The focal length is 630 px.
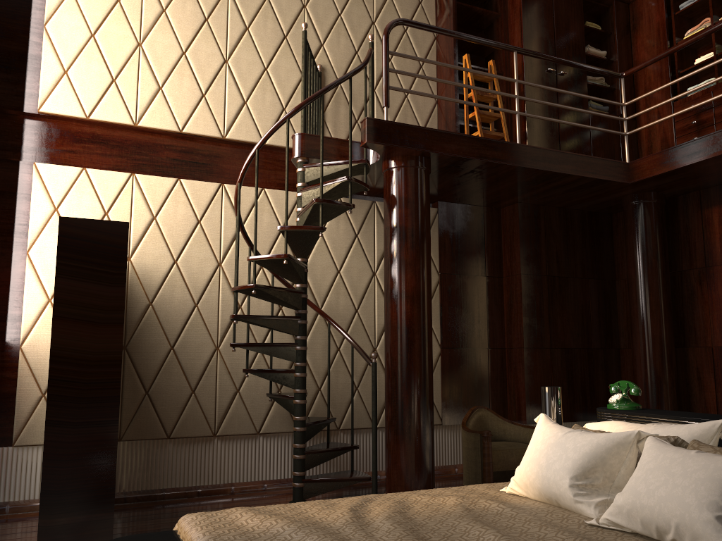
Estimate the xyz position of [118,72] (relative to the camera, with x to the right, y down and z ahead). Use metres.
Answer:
(-1.66, -1.36, 4.28)

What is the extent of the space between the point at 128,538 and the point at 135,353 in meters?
2.24

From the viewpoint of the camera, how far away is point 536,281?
17.2 feet

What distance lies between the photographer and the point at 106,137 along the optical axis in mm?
4285

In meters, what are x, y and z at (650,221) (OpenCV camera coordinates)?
(2.28, -0.39, 4.93)

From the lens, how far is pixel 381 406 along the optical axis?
4.76m

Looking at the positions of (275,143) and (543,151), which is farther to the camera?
(275,143)

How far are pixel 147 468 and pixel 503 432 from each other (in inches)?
97.7

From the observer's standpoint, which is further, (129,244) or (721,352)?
(721,352)

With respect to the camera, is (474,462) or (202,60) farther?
(202,60)

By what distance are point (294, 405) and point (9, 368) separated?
1745 millimetres

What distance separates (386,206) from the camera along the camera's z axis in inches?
162

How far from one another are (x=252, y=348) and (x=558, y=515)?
7.78ft

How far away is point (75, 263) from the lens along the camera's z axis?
2892 mm

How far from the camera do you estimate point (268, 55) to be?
4.75 meters

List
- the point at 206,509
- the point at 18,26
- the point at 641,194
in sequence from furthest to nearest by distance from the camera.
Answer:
1. the point at 641,194
2. the point at 18,26
3. the point at 206,509

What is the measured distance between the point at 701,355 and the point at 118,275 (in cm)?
423

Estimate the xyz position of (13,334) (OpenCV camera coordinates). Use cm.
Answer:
(-214, 40, 384)

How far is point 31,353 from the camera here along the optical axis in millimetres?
3840

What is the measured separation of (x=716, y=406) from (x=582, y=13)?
138 inches

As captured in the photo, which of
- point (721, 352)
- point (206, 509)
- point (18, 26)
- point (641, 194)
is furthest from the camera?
point (641, 194)

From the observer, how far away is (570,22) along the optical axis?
5527 mm

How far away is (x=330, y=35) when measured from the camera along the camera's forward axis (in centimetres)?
500
